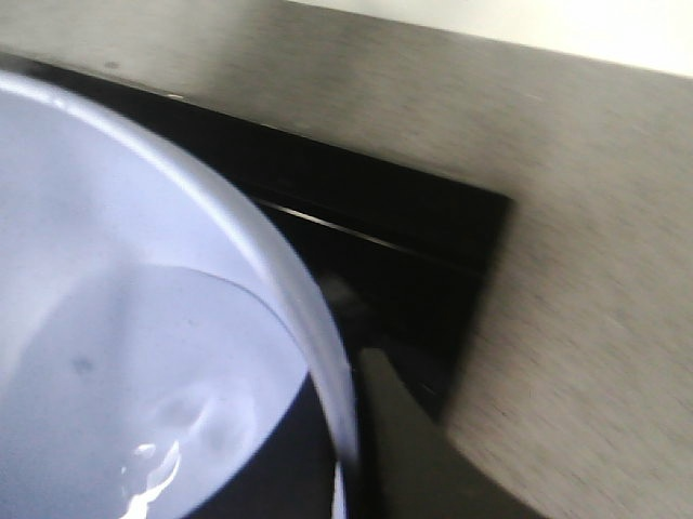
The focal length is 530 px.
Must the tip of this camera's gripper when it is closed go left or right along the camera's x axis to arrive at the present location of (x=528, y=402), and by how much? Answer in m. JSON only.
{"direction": "right", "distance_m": 0.098}

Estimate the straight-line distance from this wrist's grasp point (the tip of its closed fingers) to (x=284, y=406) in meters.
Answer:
0.03

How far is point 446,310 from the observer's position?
1.050ft

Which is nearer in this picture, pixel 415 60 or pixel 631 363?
pixel 631 363

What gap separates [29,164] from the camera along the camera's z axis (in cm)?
12.8

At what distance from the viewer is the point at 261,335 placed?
14.2cm

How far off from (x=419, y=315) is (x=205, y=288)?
19.9cm

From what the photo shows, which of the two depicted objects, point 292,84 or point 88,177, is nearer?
point 88,177

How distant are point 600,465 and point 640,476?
0.73 inches

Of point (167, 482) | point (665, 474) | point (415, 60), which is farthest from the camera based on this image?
point (415, 60)

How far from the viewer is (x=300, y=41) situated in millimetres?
408

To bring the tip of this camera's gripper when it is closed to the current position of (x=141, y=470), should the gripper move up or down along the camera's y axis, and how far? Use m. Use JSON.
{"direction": "down", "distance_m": 0.029}

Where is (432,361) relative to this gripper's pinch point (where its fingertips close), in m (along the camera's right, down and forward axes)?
(0.048, 0.035, 0.196)

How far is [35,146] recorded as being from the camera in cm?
12.4

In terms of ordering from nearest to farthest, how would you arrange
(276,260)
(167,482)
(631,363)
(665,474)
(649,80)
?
(276,260)
(167,482)
(665,474)
(631,363)
(649,80)

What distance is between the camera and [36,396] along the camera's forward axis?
149mm

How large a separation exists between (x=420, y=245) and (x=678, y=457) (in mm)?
174

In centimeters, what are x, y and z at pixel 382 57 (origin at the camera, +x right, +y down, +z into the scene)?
(2.3, -13.9, 38.7)

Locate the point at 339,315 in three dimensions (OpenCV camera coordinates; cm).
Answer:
(-0.7, 4.2, 33.3)

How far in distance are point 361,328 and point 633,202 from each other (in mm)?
180

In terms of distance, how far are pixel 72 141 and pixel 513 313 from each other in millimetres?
258

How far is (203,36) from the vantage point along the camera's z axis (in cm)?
43.1

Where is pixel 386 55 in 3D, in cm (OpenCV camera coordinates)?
(2.6, -14.0, 38.6)

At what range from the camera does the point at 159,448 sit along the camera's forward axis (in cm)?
14.7

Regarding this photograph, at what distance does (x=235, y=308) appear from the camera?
0.468ft

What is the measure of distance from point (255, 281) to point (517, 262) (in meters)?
0.23

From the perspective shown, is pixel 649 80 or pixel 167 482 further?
pixel 649 80
